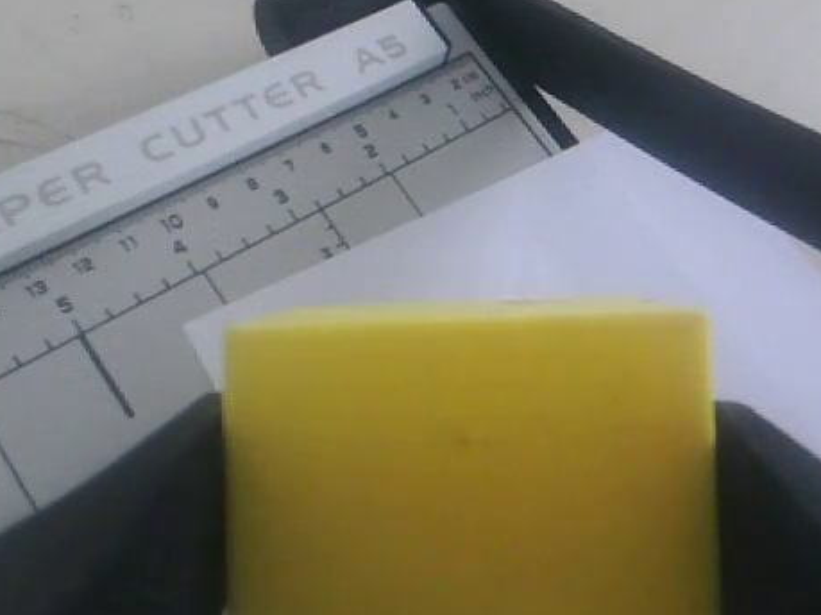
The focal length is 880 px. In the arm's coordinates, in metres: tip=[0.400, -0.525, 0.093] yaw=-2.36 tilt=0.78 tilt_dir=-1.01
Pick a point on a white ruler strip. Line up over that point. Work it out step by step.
White ruler strip: at (11, 217)
Going straight down, the gripper lands at: (503, 501)
Error right in the image ~ -0.090 m
Error up in the image ~ 0.064 m
Image right, in the arm's axes = (cos(yaw), sin(yaw)) = (cos(-2.36), sin(-2.36)) = (-0.710, -0.704)
Image up, in the arm's axes = (-sin(yaw), cos(yaw)) = (0.704, -0.710)
Move = error right * image right + error up * image up = -0.090 * (-0.710, -0.704) + 0.064 * (0.704, -0.710) = (0.109, 0.018) m
Goal = tip + move = (0.400, -0.525) + (0.109, 0.018) = (0.509, -0.507) m
Distance to move = sqrt(0.109**2 + 0.018**2) = 0.110 m
Already lined up (within 0.02 m)? 0.110 >= 0.02, so no
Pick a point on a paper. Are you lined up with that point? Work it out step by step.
Paper: at (598, 220)
Going straight down, the gripper lands at: (503, 501)
Error right in the image ~ 0.042 m
Error up in the image ~ 0.081 m
Image right, in the arm's axes = (cos(yaw), sin(yaw)) = (cos(-2.36), sin(-2.36)) = (-0.710, -0.704)
Image up, in the arm's axes = (-sin(yaw), cos(yaw)) = (0.704, -0.710)
Move = error right * image right + error up * image up = 0.042 * (-0.710, -0.704) + 0.081 * (0.704, -0.710) = (0.027, -0.087) m
Goal = tip + move = (0.400, -0.525) + (0.027, -0.087) = (0.427, -0.612) m
Distance to move = sqrt(0.027**2 + (-0.087)**2) = 0.091 m
Lined up (within 0.02 m)? 0.091 >= 0.02, so no
